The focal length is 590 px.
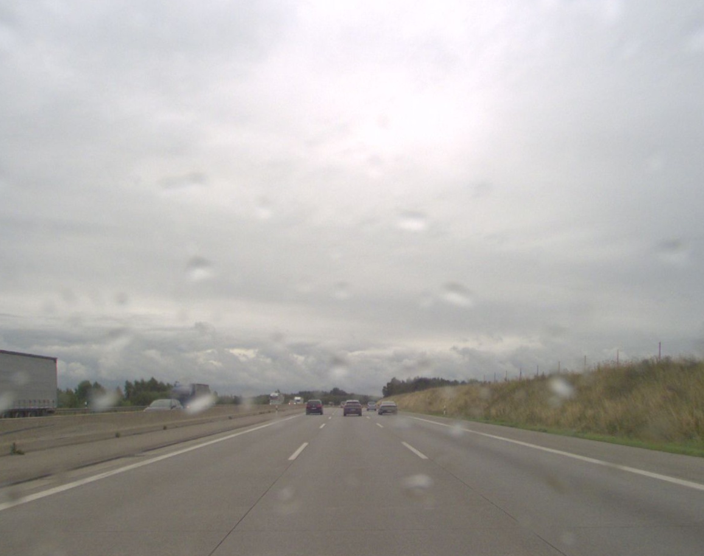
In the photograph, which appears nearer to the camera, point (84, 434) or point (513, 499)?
point (513, 499)

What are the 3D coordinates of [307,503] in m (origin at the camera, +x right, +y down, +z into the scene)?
(-0.65, 3.20, 8.06)

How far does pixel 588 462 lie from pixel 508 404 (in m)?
36.0

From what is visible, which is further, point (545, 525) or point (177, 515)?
point (177, 515)

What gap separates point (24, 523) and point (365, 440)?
49.9 feet

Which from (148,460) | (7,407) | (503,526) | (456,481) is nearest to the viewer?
(503,526)

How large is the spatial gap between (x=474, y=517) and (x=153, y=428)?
2103cm

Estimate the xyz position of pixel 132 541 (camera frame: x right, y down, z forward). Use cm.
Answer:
(-241, 281, 599)

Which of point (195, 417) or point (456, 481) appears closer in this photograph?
point (456, 481)

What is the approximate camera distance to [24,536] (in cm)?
630

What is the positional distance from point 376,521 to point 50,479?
25.5ft

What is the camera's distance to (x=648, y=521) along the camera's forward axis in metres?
6.78

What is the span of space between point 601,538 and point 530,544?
85 cm

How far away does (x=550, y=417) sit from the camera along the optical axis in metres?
35.3

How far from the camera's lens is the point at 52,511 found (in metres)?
7.83

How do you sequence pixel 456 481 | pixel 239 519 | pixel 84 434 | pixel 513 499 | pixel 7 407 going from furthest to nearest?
pixel 7 407
pixel 84 434
pixel 456 481
pixel 513 499
pixel 239 519

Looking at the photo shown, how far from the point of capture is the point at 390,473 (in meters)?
11.4

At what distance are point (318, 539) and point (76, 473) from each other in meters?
8.48

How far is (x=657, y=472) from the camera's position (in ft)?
36.8

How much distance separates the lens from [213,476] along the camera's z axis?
37.2 ft

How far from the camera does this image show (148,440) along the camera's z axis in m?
20.8

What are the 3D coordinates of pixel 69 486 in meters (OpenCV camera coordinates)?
(-5.20, 3.74, 10.23)

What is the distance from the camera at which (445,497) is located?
866 cm
